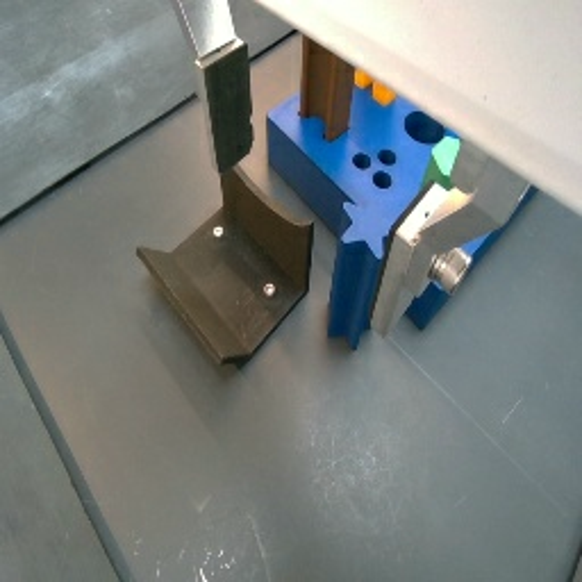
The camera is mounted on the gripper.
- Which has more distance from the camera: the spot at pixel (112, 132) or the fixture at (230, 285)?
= spot at pixel (112, 132)
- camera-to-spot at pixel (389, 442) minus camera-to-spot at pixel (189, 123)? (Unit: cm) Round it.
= -17
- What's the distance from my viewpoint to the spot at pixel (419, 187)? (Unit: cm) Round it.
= 33
